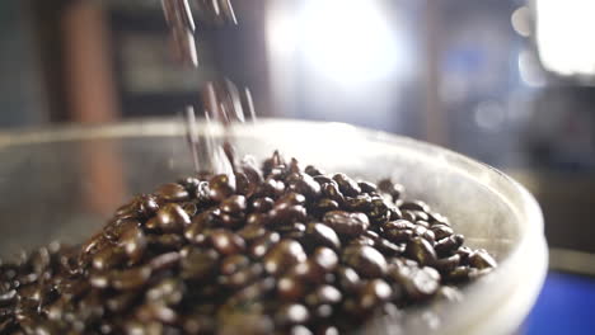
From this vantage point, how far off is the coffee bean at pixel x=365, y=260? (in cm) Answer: 18
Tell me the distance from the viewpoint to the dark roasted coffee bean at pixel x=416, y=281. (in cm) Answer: 18
